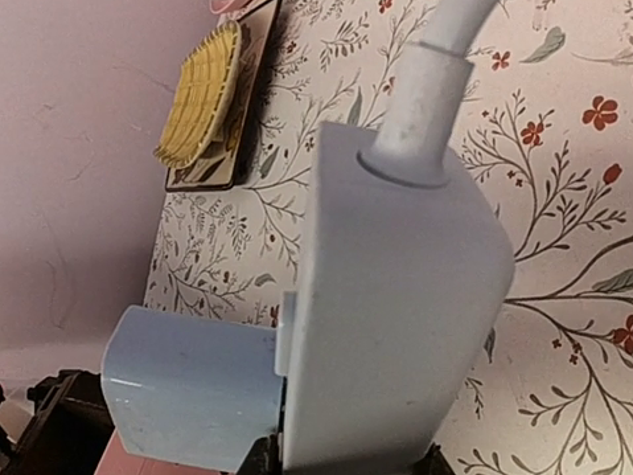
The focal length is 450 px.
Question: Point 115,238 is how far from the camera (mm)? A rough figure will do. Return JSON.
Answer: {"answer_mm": 645}

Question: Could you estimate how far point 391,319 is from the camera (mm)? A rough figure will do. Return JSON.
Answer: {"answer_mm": 62}

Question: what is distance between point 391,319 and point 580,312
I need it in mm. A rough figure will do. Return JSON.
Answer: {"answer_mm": 140}

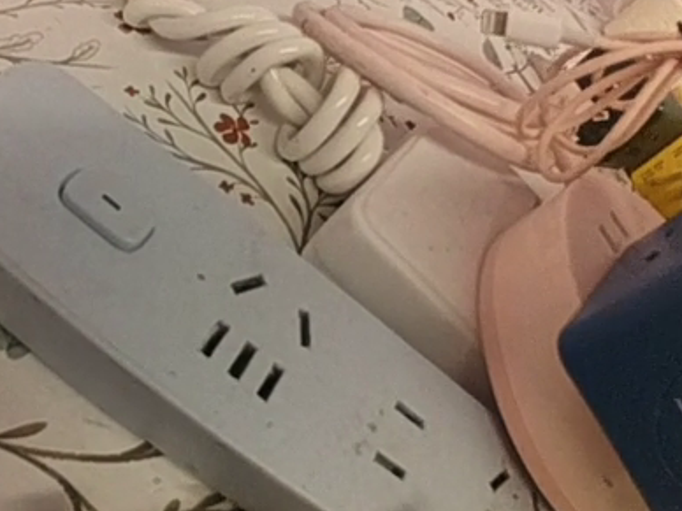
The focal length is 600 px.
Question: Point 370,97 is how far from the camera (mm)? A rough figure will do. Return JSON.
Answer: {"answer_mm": 162}

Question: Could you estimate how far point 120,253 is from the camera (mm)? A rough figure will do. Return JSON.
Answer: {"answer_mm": 100}

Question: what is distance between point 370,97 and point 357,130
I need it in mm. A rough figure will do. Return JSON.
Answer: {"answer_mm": 11}

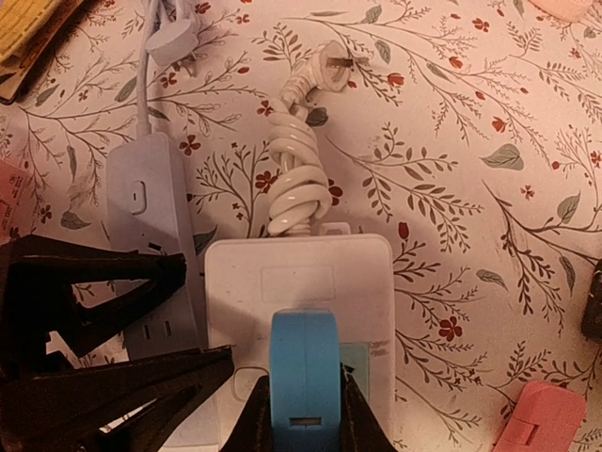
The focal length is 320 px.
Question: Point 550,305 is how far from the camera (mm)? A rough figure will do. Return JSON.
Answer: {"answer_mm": 156}

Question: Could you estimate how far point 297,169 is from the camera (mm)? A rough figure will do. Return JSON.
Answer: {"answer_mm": 136}

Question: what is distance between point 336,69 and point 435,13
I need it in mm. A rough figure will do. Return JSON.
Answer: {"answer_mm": 114}

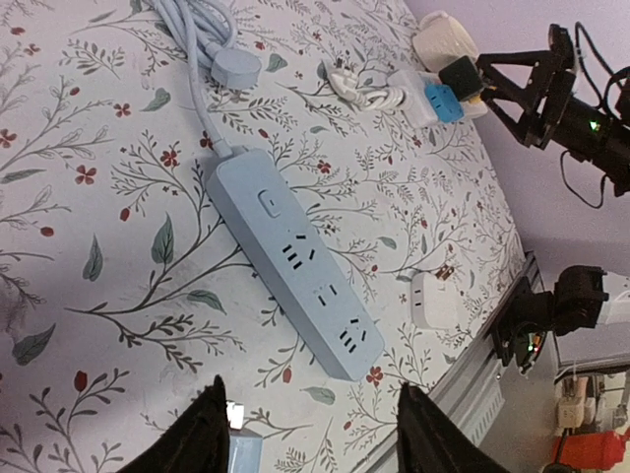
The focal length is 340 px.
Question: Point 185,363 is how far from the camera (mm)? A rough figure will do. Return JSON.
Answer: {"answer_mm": 178}

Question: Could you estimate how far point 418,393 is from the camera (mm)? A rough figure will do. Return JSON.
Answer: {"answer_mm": 83}

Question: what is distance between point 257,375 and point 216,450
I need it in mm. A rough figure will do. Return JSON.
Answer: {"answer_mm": 128}

